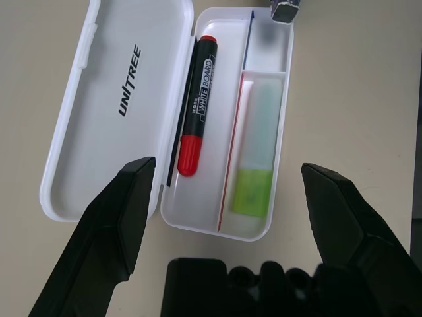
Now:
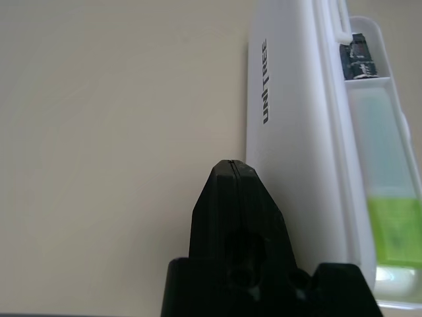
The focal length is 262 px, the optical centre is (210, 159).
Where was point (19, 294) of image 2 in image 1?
[31, 257]
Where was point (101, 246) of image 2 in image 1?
hidden
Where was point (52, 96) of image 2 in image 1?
[15, 88]
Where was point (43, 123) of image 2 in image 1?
[14, 115]
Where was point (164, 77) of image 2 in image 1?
hidden
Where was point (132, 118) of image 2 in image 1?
hidden
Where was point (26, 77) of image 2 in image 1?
out of view
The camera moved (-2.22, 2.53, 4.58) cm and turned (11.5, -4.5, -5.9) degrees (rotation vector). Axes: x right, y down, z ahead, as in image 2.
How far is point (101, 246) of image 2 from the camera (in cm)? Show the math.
In image 1: hidden, so can't triangulate
Estimated depth ≈ 17.6 cm
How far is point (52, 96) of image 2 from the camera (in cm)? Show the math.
In image 1: (15, 88)
Lens distortion: small
Corrected for the turn = (15, 88) rotated by (-11.5, 4.5, 5.9) degrees = (57, 128)
Shift in y = 128 - 96 = 32 px
Pixels from centre = 128 - 159 = -31 px
Depth = (focal length · move down - pixels from centre · move ahead) / shift = (262 · 2.53 - (-31) · 4.58) / 32 = (662.86 - (-141.98)) / 32 = 804.84 / 32 = 25.2 cm
